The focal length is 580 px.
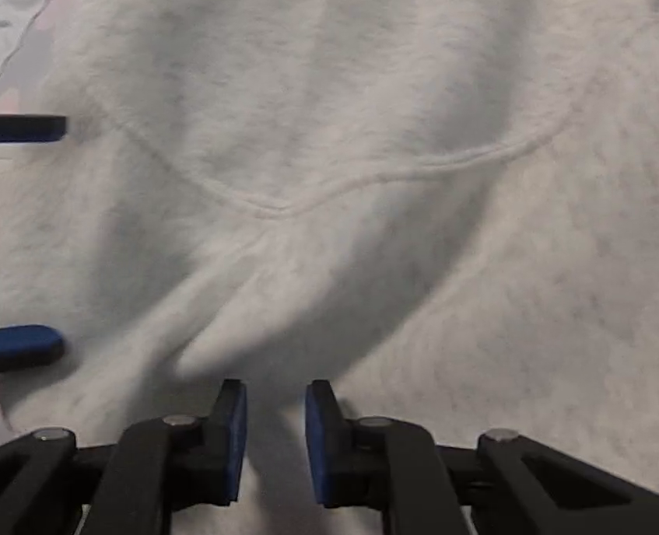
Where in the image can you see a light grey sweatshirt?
[364, 59]

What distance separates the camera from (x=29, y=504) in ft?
0.214

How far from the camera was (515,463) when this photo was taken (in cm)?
8.5

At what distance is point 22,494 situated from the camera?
0.067m

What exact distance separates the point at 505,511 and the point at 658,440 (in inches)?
3.81

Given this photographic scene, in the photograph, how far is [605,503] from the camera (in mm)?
73

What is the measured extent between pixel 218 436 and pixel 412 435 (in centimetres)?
3.5

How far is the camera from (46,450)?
0.081 m

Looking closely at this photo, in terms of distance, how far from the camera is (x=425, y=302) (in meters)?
0.188

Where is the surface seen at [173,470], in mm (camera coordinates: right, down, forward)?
(-25, 34, 89)

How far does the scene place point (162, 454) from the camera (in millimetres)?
86

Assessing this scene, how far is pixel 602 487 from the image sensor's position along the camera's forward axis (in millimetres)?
75

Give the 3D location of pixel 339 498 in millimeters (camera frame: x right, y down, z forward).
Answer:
(2, 40, 95)
